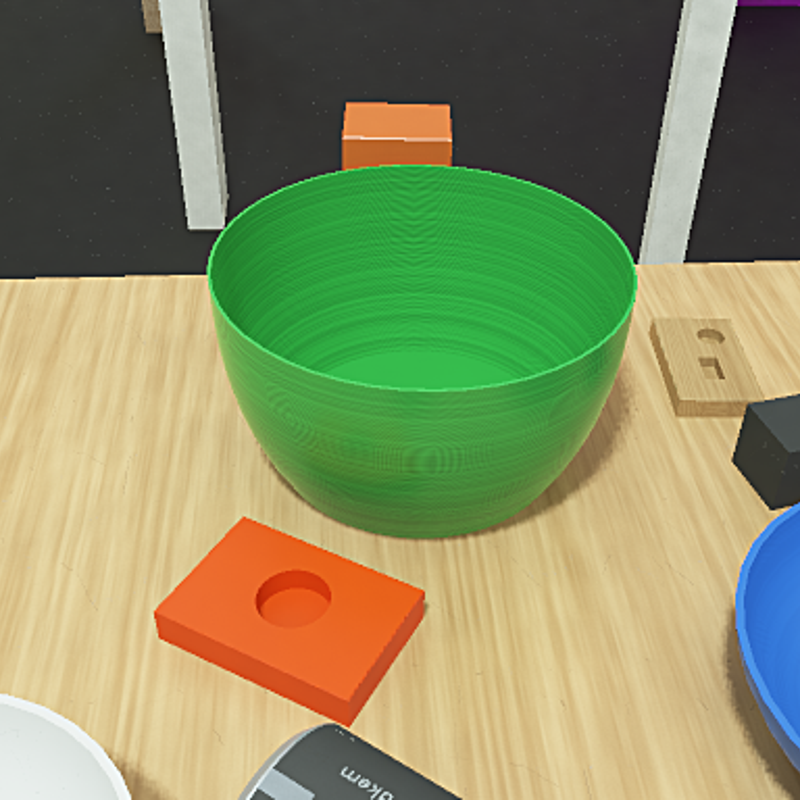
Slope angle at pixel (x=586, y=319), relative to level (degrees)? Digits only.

79

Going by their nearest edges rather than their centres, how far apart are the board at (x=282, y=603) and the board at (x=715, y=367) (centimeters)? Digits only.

19

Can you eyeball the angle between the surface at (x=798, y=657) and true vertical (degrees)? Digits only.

56

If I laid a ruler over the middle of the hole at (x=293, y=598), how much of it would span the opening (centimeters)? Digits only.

3

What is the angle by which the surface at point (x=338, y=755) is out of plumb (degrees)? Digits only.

65

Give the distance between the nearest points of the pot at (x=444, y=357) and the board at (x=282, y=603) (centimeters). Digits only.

2

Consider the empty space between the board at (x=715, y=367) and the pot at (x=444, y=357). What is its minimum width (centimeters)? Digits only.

5

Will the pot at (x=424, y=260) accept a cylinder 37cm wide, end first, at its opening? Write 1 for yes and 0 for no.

0

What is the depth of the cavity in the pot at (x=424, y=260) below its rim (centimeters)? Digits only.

10

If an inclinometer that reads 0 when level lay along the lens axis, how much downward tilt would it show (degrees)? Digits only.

39

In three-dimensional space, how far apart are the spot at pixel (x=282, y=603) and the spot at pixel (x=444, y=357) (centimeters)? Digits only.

19

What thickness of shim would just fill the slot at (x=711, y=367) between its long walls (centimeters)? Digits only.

1

